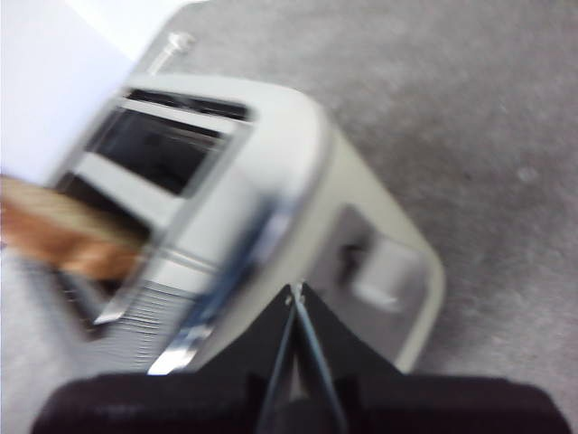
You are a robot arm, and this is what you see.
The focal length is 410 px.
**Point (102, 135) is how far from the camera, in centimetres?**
I'd estimate 27.5 centimetres.

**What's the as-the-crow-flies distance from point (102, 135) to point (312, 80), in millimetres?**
That's roughly 284 millimetres.

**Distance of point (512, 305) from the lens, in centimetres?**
Roughly 25.1 centimetres.

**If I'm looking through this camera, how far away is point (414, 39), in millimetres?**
Around 420 millimetres.

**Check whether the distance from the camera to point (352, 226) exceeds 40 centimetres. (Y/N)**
N

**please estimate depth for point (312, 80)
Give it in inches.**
Roughly 19.3 inches.

